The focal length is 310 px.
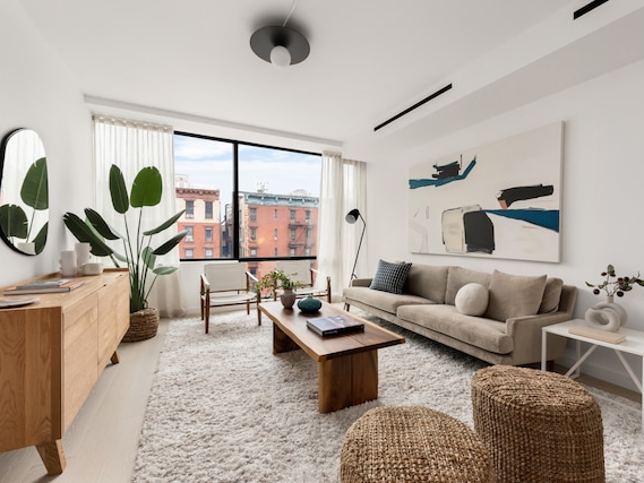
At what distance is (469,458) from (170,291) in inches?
159

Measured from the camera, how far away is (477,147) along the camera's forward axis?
3467mm

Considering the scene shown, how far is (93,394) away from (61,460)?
0.84 m

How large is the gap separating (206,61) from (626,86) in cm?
342

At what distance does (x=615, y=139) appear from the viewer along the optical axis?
2423 millimetres

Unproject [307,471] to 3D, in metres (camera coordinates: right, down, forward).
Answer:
(-0.07, 1.11, 1.50)

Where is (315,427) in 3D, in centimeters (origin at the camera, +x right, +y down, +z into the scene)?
(-4, 110, 183)

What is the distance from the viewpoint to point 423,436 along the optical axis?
3.68 ft

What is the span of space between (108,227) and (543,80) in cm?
432

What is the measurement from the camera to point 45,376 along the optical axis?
1.38m

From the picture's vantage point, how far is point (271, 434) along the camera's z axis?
1.76m

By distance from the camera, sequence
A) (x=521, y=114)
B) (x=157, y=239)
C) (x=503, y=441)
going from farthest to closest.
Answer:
(x=157, y=239), (x=521, y=114), (x=503, y=441)

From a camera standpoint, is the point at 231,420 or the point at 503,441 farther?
the point at 231,420

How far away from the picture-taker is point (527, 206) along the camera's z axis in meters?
2.99

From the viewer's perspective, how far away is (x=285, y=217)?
207 inches

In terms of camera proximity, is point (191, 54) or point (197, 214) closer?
point (191, 54)

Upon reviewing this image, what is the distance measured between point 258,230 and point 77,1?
3304mm

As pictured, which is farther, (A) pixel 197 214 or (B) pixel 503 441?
(A) pixel 197 214

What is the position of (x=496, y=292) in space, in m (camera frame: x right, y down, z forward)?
(1.67, 0.49, 2.95)

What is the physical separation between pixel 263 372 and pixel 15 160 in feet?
7.44

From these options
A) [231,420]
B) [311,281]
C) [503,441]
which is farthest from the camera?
[311,281]

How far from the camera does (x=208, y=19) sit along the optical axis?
7.40ft

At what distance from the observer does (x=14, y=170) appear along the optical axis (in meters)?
1.99
